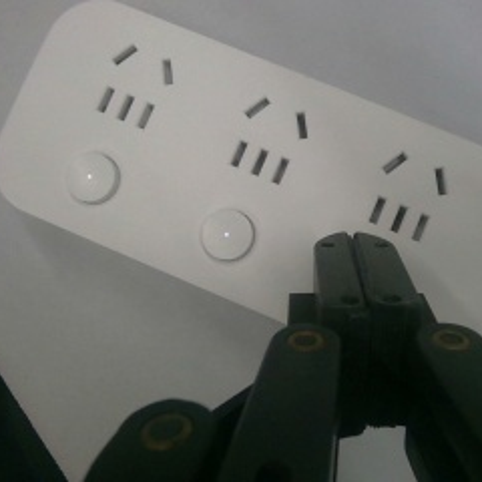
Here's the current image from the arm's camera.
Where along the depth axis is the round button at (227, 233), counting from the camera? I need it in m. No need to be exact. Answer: Approximately 0.12 meters.
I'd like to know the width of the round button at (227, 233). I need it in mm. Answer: Approximately 15 millimeters.
